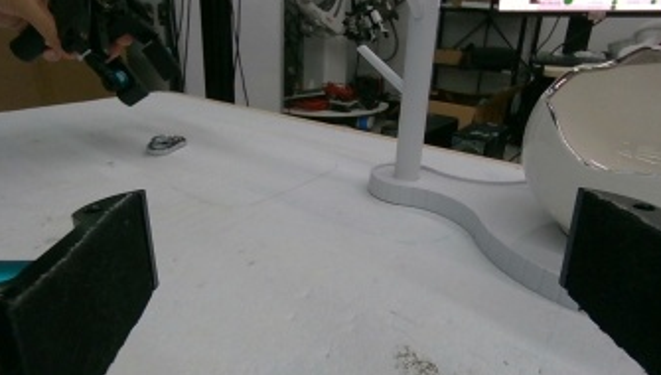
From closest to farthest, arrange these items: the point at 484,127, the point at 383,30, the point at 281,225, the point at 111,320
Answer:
the point at 111,320, the point at 281,225, the point at 484,127, the point at 383,30

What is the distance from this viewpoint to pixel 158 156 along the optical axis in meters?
0.412

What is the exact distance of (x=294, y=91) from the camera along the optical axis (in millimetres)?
3281

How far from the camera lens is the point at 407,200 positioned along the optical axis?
325 millimetres

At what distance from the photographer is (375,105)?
3339 mm

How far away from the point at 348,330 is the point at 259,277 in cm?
6.1

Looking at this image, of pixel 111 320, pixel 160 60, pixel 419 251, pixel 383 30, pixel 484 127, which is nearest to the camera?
pixel 111 320

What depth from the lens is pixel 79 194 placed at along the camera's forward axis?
1.062 ft

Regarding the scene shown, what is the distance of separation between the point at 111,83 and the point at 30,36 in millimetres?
89

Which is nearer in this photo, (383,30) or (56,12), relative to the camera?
(56,12)

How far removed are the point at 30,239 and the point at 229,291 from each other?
0.142m

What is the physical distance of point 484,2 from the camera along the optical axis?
9.737 feet

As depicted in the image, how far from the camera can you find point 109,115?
0.551m

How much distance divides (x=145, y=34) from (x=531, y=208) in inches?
15.01

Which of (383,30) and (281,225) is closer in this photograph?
(281,225)

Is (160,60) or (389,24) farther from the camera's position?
(389,24)

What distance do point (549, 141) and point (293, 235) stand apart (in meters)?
0.158

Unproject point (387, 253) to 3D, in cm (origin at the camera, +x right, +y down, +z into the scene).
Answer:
(3.4, 4.0, 26.1)

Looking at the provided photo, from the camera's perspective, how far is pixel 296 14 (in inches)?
114.53

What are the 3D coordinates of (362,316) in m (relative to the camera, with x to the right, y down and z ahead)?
(0.015, 0.062, 0.207)

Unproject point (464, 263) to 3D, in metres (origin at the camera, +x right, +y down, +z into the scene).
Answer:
(0.078, 0.044, 0.253)

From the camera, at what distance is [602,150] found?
29.2 cm

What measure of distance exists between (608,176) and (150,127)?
0.462 meters
